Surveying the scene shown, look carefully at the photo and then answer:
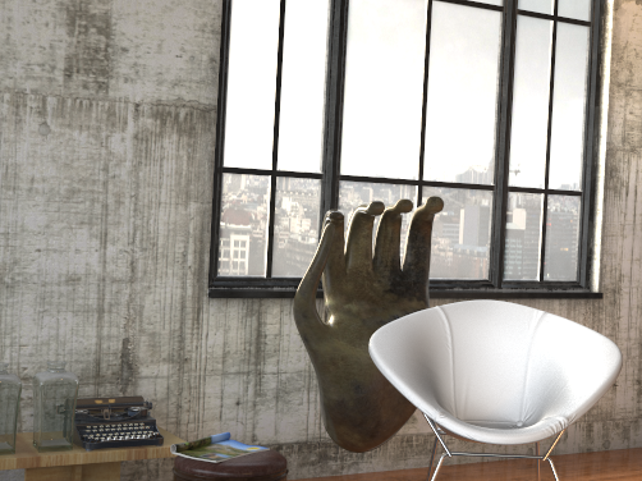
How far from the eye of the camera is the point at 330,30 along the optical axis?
19.6 feet

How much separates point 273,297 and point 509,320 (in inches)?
51.9

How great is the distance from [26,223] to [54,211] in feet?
0.44

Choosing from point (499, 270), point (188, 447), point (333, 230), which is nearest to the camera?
point (188, 447)

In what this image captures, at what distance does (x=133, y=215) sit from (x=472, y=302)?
1.65 meters

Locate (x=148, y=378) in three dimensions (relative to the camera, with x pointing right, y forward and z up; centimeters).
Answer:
(-81, 552, -65)

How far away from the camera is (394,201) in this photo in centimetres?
621

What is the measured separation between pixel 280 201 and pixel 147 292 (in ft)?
2.82

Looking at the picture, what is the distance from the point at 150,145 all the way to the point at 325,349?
1279 millimetres

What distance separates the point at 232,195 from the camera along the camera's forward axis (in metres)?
5.78

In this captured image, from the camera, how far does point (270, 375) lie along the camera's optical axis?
229 inches

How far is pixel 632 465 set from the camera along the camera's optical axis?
6.49 m

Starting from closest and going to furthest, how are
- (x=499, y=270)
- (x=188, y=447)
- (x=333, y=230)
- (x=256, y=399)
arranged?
(x=188, y=447) < (x=333, y=230) < (x=256, y=399) < (x=499, y=270)

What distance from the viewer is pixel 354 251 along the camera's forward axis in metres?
5.53

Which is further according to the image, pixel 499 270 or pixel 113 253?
pixel 499 270

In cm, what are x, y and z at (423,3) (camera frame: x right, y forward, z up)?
(57, 624, 132)

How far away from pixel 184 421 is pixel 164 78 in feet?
5.44

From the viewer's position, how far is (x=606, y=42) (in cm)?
677

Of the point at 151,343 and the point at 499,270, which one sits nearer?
the point at 151,343

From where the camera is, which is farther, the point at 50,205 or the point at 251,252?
the point at 251,252

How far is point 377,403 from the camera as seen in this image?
5.38m

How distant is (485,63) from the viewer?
6.44m

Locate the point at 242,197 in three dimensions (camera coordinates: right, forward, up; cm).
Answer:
(-39, 581, 22)
